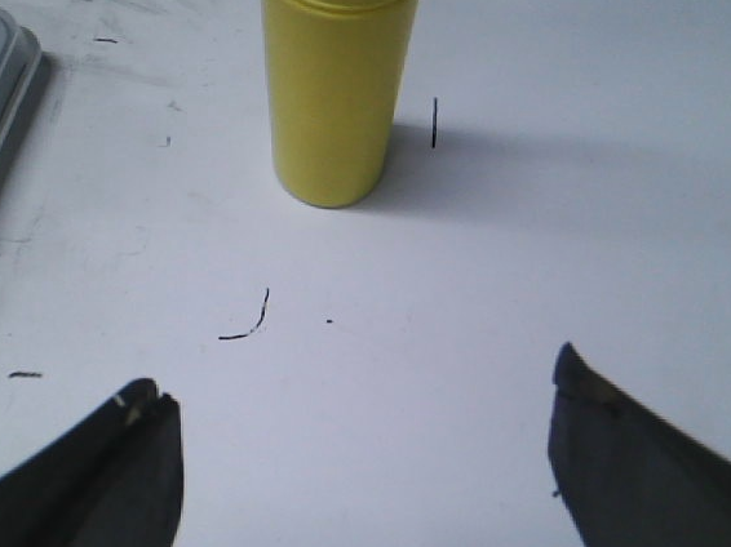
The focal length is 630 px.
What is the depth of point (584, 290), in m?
0.345
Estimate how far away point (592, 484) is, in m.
0.097
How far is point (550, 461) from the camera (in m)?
0.116
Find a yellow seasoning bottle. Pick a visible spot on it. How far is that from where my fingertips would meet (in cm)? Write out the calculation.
Where the fingertips would meet: pixel (365, 419), depth ~ 11.7 cm
Yellow seasoning bottle: pixel (340, 8), depth ~ 22.0 cm
Ahead = object depth - fingertip depth = 22.0 - 11.7 = 10.3 cm
Right of the fingertips ~ -0.6 cm
Down from the fingertips ~ -11.4 cm
Distance = sqrt(ahead**2 + right**2 + down**2) = sqrt(10.3**2 + (-0.6)**2 + (-11.4)**2) = 15.4 cm
